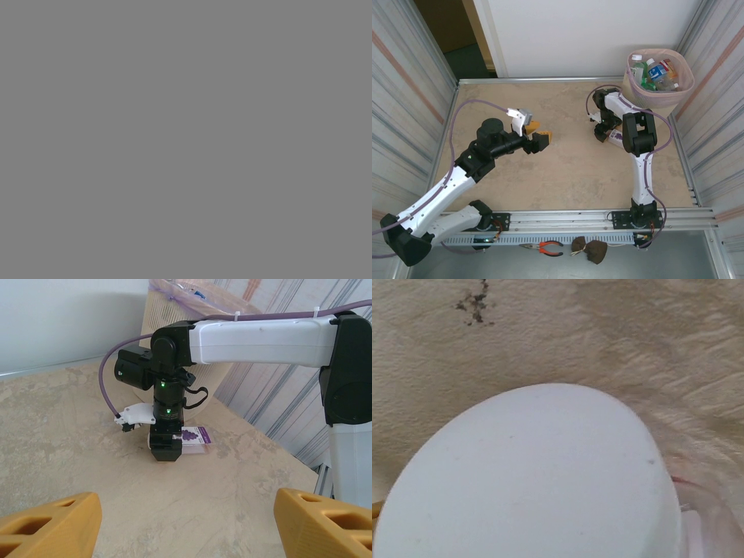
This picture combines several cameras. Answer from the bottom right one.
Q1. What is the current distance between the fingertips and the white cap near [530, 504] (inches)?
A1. 1.5 inches

